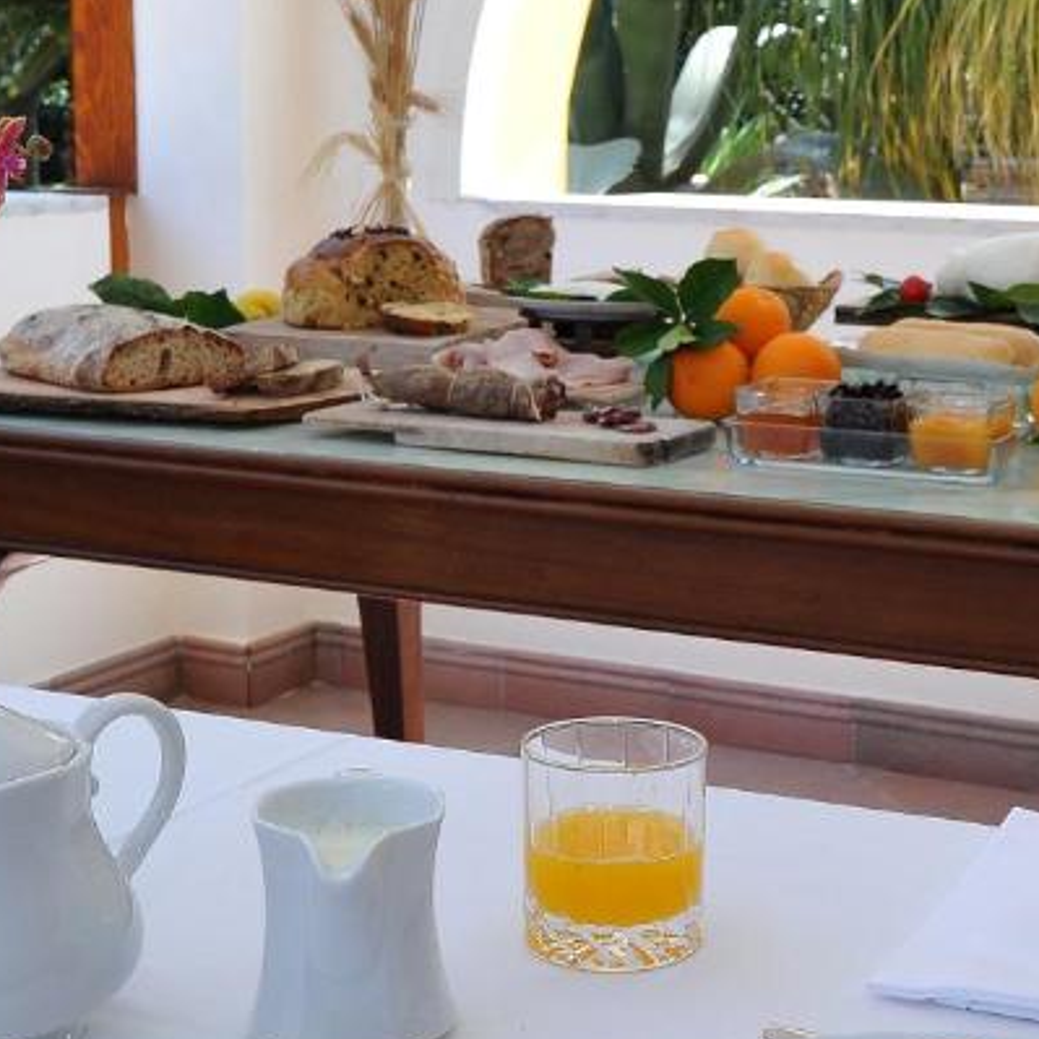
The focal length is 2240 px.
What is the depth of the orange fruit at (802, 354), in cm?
188.6
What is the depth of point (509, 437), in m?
1.853
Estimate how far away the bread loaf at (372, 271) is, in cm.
221.5
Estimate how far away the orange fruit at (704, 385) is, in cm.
195.3
